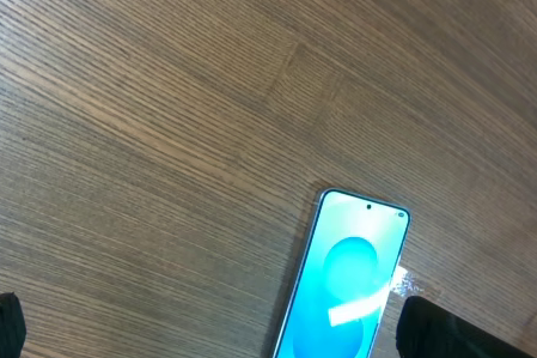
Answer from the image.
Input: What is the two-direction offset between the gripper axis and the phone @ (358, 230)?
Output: 0.091 metres right, 0.067 metres down
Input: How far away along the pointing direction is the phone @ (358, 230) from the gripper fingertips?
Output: about 0.138 metres
